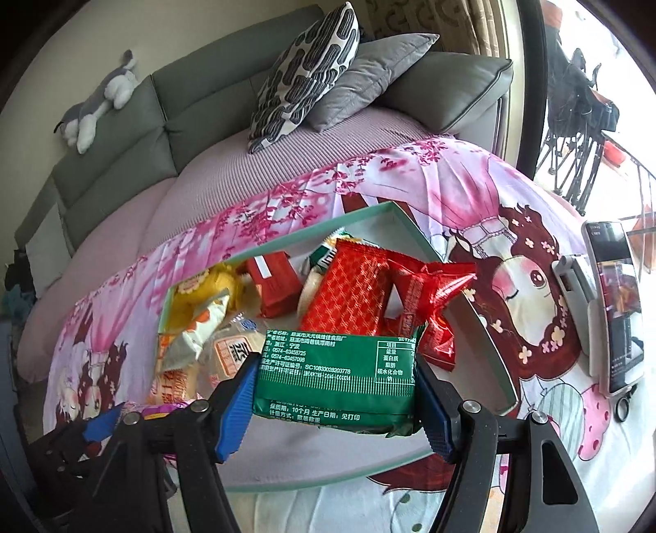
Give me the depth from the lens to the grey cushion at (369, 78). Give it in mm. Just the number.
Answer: 412
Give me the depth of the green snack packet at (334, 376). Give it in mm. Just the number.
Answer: 96
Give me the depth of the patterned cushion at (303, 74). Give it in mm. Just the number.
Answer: 368
